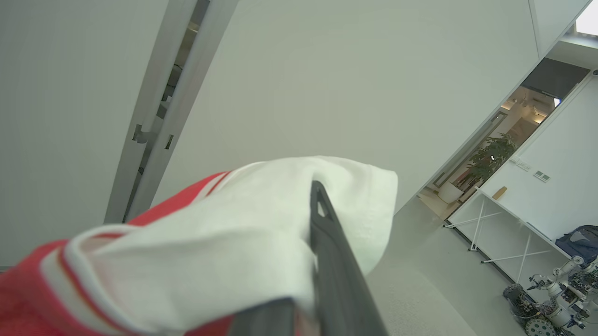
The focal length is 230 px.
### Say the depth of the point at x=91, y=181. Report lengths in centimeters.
44.6 cm.

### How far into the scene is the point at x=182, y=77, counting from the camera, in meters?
0.405 m.

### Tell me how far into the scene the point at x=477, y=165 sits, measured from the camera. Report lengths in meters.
3.651 m.

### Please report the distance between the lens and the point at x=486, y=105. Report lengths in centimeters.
81.7 cm.

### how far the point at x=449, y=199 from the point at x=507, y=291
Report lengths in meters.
2.017 m.

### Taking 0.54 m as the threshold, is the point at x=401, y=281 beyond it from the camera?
Yes.

